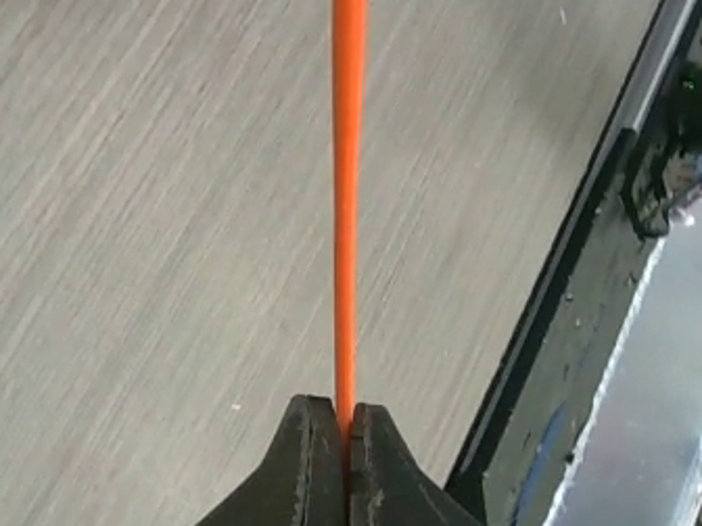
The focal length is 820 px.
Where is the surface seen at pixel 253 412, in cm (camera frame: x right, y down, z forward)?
(-3.6, 5.5, 30.1)

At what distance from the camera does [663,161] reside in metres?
0.58

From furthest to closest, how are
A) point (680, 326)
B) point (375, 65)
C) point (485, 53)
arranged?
point (680, 326) > point (485, 53) > point (375, 65)

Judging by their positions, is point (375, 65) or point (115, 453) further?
point (375, 65)

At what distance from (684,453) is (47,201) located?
0.75 m

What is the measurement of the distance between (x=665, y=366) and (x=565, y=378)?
0.713ft

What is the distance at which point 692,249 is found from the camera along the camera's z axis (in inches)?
28.08

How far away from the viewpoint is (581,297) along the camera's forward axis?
1.738 ft

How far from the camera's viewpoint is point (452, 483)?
1.501 ft

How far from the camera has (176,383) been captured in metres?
0.27

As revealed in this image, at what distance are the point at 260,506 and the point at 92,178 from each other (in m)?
0.16

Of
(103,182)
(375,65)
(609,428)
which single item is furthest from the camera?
(609,428)

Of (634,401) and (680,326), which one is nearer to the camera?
(634,401)

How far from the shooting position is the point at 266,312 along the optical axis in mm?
298

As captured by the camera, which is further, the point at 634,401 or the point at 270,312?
the point at 634,401

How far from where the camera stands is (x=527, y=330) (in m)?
0.50

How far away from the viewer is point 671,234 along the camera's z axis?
0.66 m

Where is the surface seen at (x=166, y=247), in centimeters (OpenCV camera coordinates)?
(-5.7, -0.5, 25.7)

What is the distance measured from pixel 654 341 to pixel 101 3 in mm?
563

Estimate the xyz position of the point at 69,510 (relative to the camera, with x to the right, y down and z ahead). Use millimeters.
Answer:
(-84, 74, 242)

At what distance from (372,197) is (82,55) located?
0.14m

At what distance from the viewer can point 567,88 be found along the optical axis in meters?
0.47

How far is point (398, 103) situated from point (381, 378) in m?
0.12
